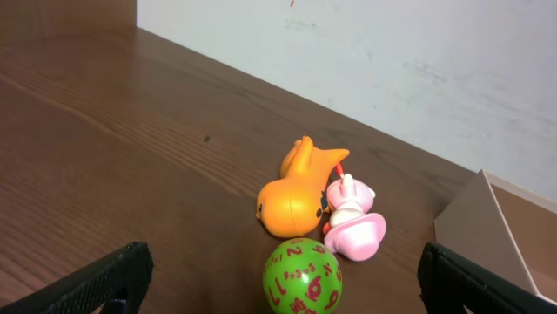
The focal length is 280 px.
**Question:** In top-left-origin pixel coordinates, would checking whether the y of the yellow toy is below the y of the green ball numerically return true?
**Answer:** Yes

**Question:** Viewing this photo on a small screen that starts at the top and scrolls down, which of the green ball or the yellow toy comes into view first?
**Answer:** The yellow toy

